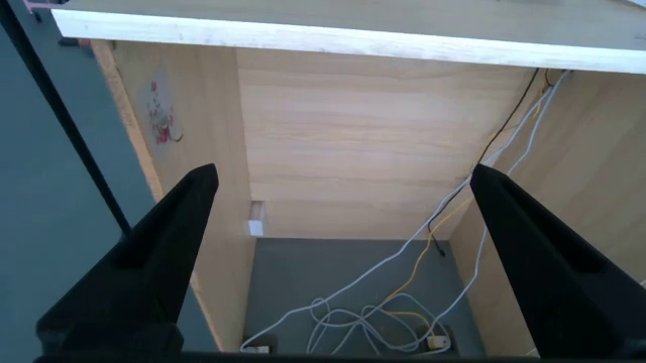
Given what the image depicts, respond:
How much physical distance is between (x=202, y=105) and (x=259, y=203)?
1.919 feet

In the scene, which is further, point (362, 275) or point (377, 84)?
point (362, 275)

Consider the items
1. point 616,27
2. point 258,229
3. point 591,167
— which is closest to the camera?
point 616,27

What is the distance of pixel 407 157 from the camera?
964mm

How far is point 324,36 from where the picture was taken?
0.241 metres

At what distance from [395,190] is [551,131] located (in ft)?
1.417

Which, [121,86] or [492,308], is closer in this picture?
[121,86]

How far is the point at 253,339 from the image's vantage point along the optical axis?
0.993m

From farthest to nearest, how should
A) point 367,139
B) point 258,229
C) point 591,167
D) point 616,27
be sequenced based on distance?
point 258,229, point 367,139, point 591,167, point 616,27

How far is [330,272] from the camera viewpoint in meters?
1.143

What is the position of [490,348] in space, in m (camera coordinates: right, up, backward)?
(0.504, -0.480, -1.029)

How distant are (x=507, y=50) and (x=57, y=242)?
1424 millimetres

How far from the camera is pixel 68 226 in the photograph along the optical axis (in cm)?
120.1

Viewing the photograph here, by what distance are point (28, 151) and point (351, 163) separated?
4.158 feet

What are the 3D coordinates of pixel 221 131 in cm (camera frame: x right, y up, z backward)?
(-18.9, 10.8, -63.4)

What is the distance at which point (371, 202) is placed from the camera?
1.095 metres

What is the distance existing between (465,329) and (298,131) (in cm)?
80.4

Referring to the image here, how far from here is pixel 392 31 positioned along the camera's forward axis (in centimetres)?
24.0

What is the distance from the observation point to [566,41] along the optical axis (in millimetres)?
256

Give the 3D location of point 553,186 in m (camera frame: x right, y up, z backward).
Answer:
(0.533, 0.008, -0.785)

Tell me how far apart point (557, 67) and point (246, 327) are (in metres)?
0.998

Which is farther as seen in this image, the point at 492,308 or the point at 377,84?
the point at 492,308

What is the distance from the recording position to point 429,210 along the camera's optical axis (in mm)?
1138
